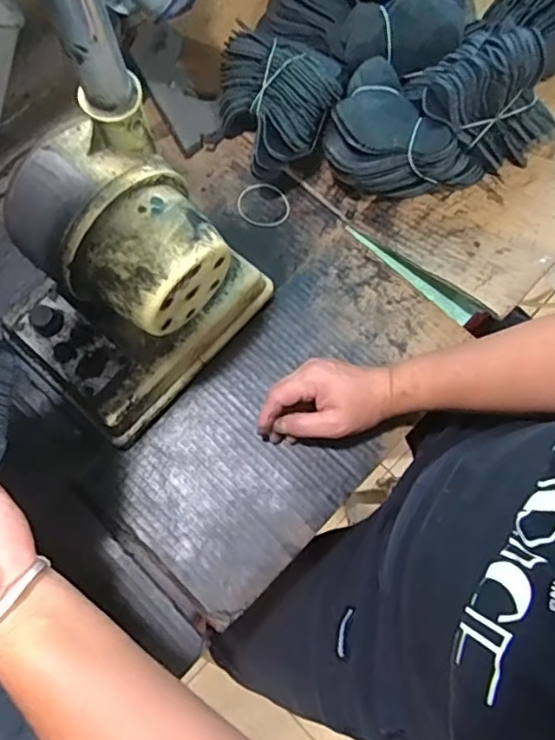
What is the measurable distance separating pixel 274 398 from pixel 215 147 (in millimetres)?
309

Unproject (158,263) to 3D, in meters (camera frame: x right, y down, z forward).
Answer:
(-0.083, -0.074, 0.397)

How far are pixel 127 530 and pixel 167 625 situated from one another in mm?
91

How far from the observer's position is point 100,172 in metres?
0.394

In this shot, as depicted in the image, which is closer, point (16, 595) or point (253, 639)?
point (16, 595)

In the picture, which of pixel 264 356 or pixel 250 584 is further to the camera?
pixel 264 356

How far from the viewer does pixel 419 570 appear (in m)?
0.420

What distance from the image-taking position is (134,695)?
0.331 metres

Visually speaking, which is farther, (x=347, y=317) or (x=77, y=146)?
(x=347, y=317)

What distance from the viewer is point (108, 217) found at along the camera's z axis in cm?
39.7

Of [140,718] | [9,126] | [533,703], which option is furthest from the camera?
[9,126]

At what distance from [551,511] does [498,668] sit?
0.085m

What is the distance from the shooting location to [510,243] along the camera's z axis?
1.856ft

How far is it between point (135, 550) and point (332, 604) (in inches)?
7.75

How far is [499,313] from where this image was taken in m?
0.541

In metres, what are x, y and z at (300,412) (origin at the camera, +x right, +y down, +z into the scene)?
(0.021, 0.038, 0.523)

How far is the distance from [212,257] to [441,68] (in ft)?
1.001

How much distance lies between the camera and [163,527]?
0.532 metres

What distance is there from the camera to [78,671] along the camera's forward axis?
1.075ft

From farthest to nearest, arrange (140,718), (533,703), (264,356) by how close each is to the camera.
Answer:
(264,356)
(140,718)
(533,703)

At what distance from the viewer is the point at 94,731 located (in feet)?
1.038

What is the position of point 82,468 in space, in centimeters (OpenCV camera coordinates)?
(-18.9, 9.5, 55.3)

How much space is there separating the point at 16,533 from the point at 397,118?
0.488 meters
